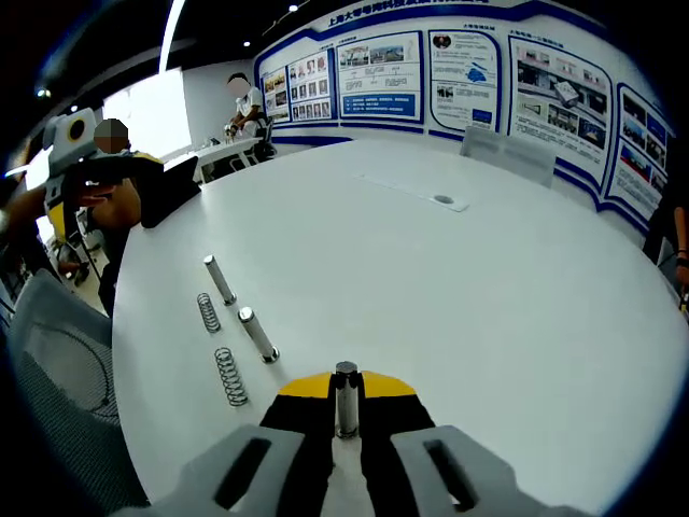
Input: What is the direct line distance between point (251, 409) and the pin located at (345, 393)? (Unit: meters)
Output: 0.084 meters
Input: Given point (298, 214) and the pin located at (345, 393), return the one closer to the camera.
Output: the pin located at (345, 393)
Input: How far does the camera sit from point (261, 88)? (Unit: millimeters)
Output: 3210 millimeters
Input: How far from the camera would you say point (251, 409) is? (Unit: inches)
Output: 5.3 inches
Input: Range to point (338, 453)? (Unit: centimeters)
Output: 11.2 centimeters
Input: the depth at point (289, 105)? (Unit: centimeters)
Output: 297.5 centimeters
